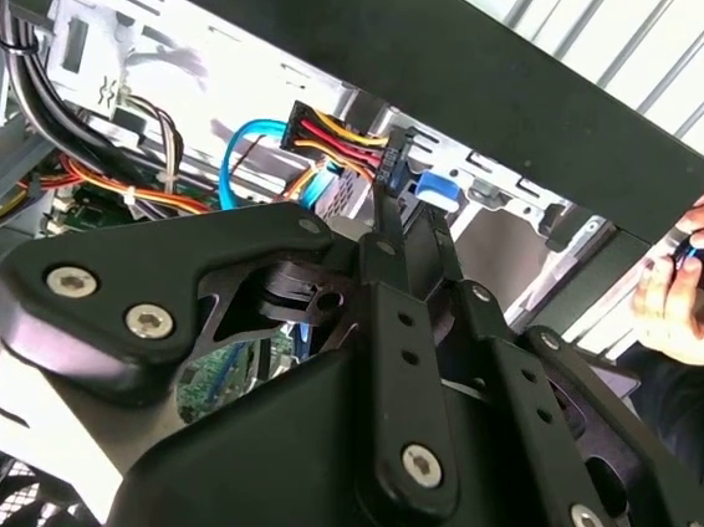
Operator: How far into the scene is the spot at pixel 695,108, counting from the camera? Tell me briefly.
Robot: The camera is 336 mm from the spot at pixel 695,108.
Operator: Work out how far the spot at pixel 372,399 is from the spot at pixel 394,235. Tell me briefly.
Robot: Straight line: 64 mm.
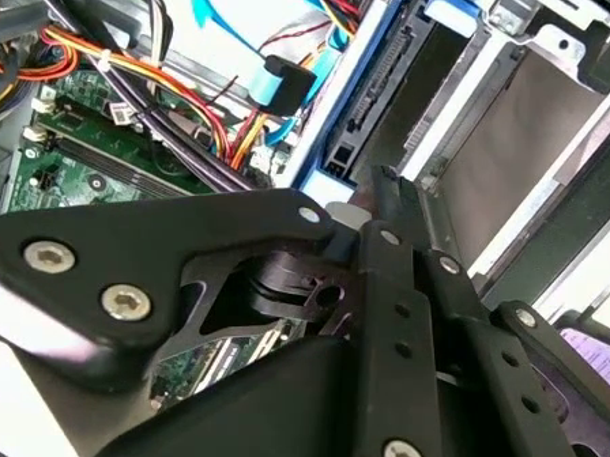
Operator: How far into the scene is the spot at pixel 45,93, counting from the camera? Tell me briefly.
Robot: The camera is 336 mm from the spot at pixel 45,93.
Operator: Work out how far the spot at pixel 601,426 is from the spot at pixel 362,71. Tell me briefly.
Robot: Straight line: 136 mm.
